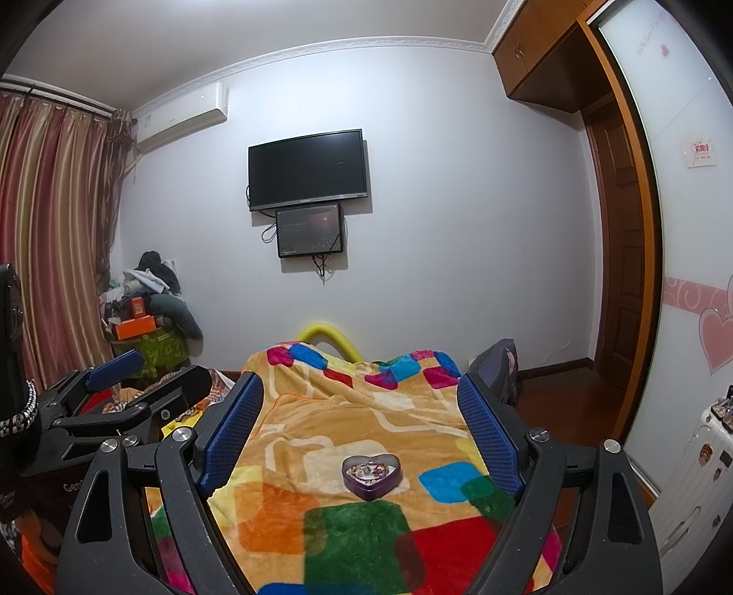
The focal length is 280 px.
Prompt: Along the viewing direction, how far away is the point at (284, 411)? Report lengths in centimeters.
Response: 73.1 centimeters

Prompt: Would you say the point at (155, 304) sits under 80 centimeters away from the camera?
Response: No

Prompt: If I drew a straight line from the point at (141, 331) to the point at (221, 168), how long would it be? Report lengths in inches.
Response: 47.2 inches

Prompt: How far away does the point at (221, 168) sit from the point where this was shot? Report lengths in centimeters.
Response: 162.7 centimeters

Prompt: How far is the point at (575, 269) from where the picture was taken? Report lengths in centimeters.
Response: 158.5 centimeters

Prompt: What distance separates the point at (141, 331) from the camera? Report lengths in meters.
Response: 1.365 meters

